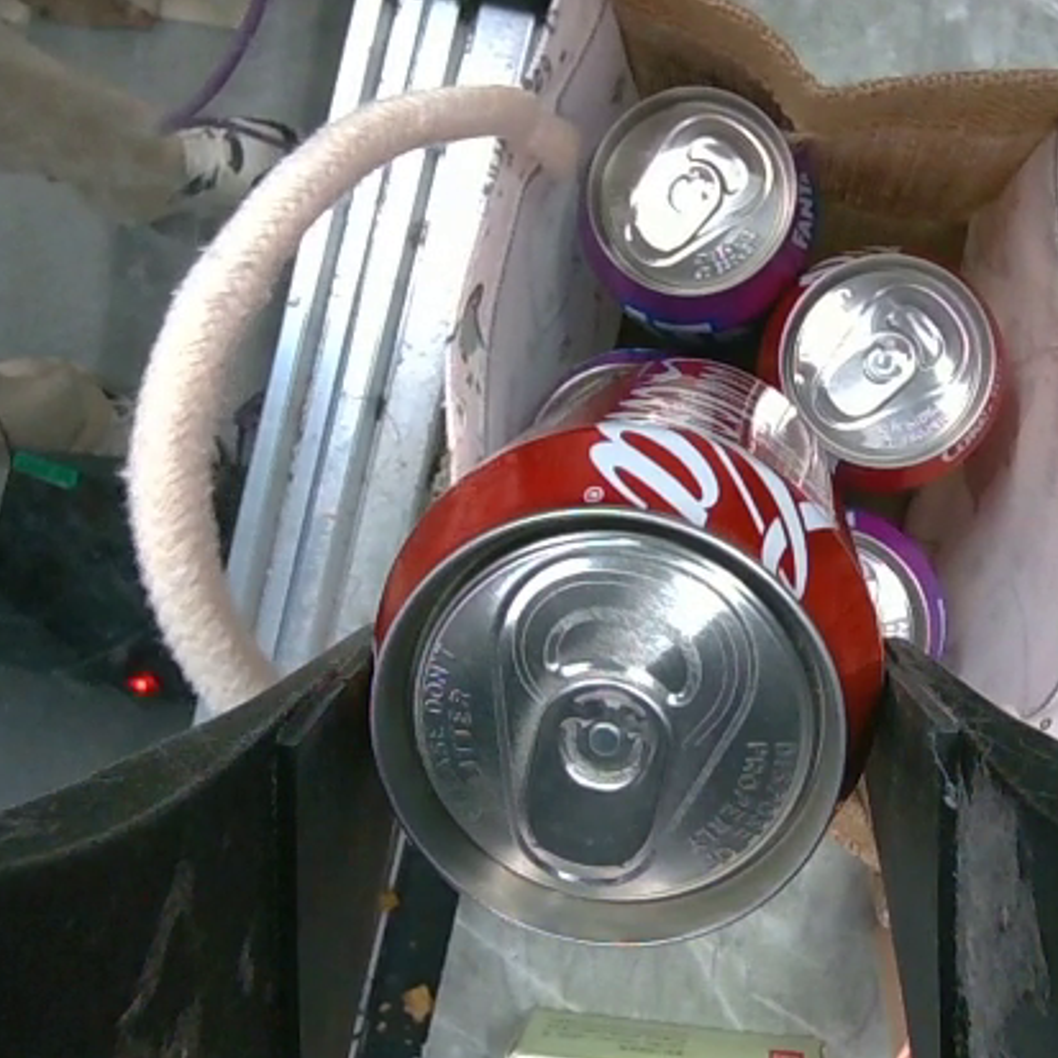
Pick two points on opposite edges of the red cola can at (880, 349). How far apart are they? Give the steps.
Real size ≈ 6.2 cm
Edges: (818, 267), (963, 459)
Size in pixels = √((963 − 818)² + (459 − 267)²) = 241 px
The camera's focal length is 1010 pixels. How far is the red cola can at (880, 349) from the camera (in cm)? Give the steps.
Depth = focal length × real size ÷ size in pixels = 1010 × 6.2 ÷ 241 = 26.0 cm
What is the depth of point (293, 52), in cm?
123.0
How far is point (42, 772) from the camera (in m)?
0.83
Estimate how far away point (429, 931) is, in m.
0.40
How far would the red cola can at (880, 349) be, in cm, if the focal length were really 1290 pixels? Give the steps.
Depth = focal length × real size ÷ size in pixels = 1290 × 6.2 ÷ 241 = 33.2 cm
